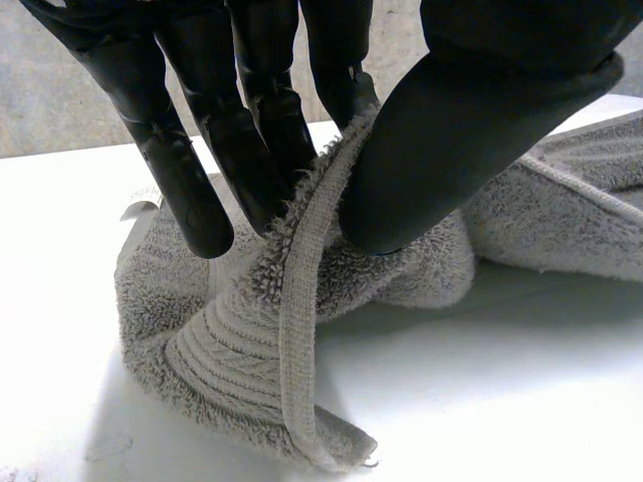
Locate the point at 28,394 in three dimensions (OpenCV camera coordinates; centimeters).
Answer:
(-14.7, 7.5, 19.5)

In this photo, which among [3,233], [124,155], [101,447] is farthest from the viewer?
[124,155]

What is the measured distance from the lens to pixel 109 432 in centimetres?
17.6

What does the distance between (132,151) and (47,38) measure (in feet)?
0.587

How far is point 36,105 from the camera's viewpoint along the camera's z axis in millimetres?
569

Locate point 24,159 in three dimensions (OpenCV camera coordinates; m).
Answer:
(-0.441, -0.126, 0.578)

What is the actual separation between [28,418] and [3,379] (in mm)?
36

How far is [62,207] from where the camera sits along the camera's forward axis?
15.87 inches

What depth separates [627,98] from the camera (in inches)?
30.47

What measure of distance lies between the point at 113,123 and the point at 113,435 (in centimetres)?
56.3

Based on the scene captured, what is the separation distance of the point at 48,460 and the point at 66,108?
0.574 meters

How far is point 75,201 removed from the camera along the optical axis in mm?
417

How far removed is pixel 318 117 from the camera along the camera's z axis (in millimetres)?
699

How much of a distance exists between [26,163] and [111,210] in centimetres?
28.0

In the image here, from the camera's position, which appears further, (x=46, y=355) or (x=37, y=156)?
(x=37, y=156)

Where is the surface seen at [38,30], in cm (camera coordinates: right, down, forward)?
(-38.6, -29.1, 53.2)

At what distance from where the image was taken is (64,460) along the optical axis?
16.5cm

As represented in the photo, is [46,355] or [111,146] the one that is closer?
[46,355]

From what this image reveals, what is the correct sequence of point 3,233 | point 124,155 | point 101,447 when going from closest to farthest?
point 101,447
point 3,233
point 124,155

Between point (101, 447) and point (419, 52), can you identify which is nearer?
point (101, 447)

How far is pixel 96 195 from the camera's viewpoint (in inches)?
16.93

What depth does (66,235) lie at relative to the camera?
34.2cm
